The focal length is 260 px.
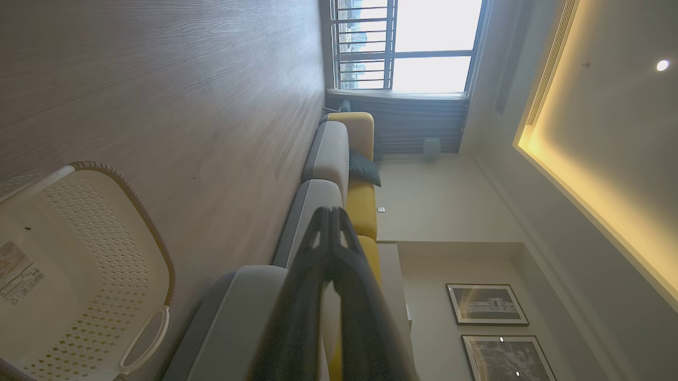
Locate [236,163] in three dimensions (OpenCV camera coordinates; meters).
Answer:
(-0.403, -0.084, 1.054)

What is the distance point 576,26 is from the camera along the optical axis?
2.19m

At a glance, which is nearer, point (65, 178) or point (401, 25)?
point (65, 178)

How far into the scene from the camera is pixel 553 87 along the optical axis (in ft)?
8.18

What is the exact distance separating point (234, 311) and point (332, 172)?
1.48m

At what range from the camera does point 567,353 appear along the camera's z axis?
1.95m

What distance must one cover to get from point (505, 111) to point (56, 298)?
12.366 feet

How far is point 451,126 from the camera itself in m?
3.60

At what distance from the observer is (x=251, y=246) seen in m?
1.18

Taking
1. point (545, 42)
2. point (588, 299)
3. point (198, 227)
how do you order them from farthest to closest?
1. point (545, 42)
2. point (588, 299)
3. point (198, 227)

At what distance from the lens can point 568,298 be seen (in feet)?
6.71

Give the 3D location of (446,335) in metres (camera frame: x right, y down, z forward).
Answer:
(0.906, 1.242, 2.083)

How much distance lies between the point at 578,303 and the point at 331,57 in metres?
3.62

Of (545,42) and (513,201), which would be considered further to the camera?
(513,201)

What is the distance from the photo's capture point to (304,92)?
2.27 m

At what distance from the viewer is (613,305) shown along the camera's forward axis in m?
1.75

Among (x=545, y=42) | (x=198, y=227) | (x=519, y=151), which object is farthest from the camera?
(x=519, y=151)

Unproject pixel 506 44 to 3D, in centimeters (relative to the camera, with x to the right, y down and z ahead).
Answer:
(197.5, -161.1, 291.2)

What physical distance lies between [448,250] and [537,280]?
2.619 ft

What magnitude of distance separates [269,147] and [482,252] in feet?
7.76

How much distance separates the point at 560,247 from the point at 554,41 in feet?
6.23

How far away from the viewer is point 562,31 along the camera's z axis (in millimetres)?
2246

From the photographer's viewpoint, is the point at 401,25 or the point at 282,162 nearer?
the point at 282,162
